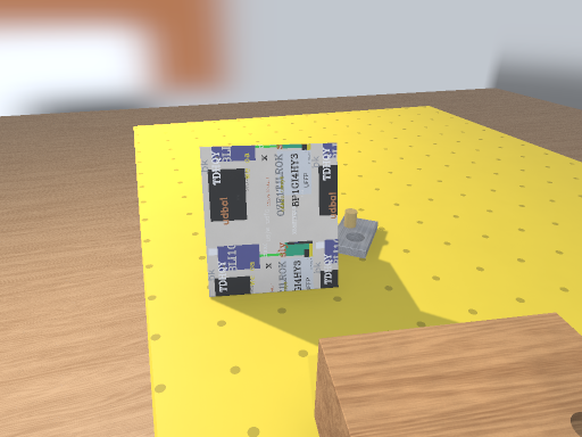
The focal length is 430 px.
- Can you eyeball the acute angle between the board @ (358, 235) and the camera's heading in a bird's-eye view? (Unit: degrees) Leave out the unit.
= 20
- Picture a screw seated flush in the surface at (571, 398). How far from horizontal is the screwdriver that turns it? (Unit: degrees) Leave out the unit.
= 90
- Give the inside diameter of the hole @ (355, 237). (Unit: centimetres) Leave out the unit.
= 2
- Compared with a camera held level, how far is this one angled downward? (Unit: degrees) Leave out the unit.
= 27
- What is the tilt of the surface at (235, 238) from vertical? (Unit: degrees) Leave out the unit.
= 17
